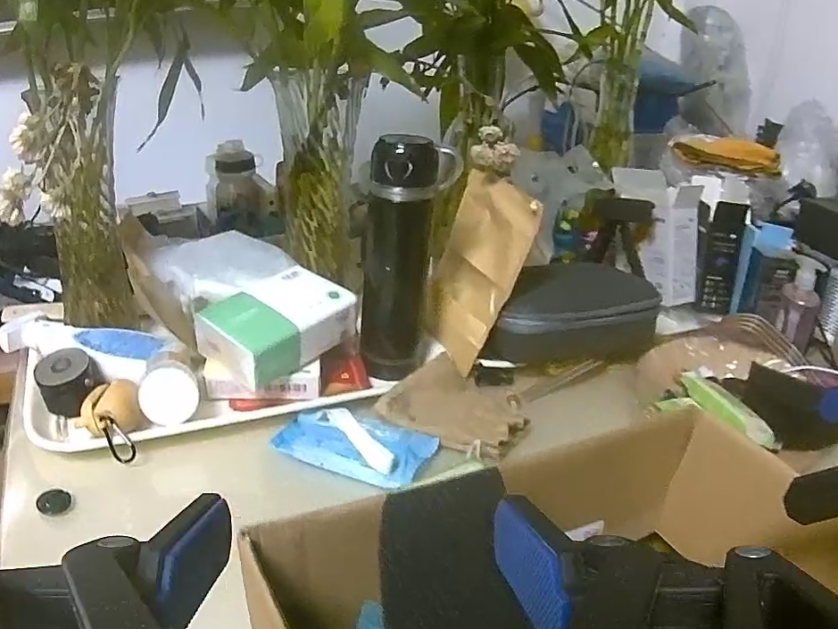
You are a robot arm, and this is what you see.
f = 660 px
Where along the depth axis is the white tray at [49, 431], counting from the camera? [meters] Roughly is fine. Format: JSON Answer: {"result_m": 0.57}
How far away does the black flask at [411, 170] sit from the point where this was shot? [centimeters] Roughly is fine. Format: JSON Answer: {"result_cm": 58}
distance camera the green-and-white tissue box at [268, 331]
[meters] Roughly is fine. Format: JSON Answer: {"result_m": 0.59}
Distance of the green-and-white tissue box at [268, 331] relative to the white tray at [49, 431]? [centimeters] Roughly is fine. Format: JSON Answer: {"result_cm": 23}
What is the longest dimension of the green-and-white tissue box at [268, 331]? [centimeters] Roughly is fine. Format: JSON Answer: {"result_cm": 14}
